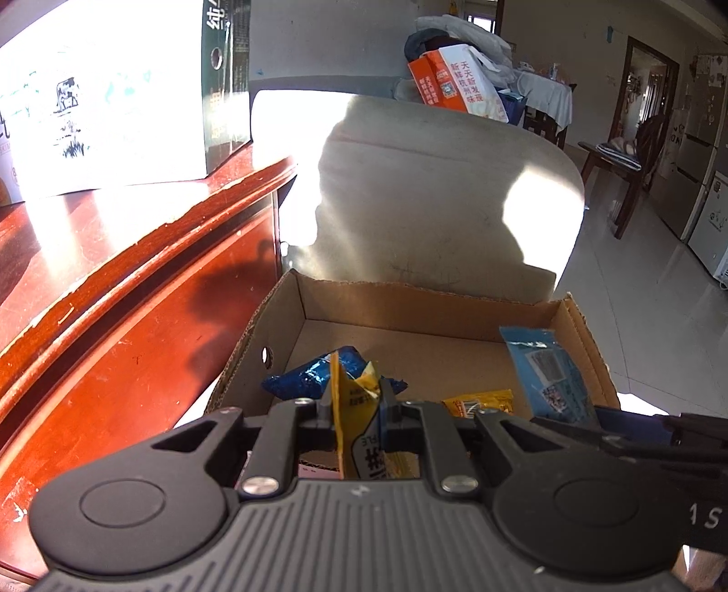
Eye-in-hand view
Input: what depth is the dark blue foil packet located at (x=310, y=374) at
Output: ~0.248 m
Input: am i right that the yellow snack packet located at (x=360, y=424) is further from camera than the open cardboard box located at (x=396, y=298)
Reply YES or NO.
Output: NO
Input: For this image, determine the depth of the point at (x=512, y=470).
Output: ~0.062 m
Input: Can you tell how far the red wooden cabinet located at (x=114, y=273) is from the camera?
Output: ~0.159 m
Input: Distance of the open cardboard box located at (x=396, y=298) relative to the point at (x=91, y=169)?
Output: ~0.333 m
